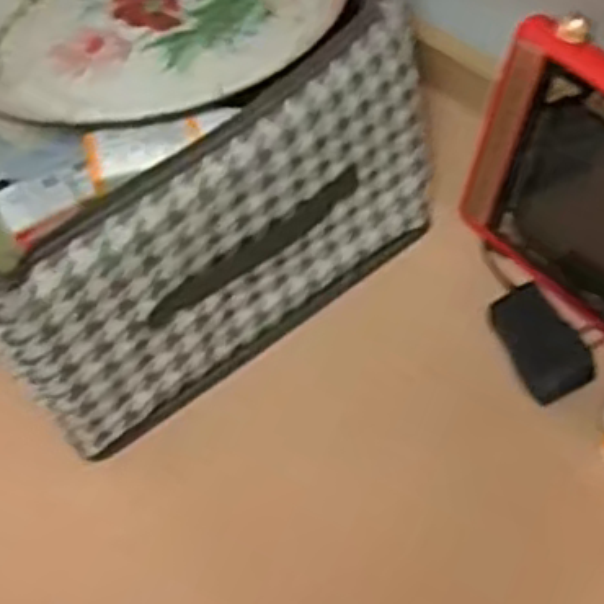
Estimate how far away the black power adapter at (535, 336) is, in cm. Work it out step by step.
Endpoints: (508, 290), (576, 391)
True size ≈ 7.8 cm
Size in the image = sqrt((576 - 508)^2 + (391 - 290)^2) = 122 px
Focal length ≈ 1010 px
Depth = focal length * true size / size in the image = 1010 * 7.8 / 122 = 64.6 cm
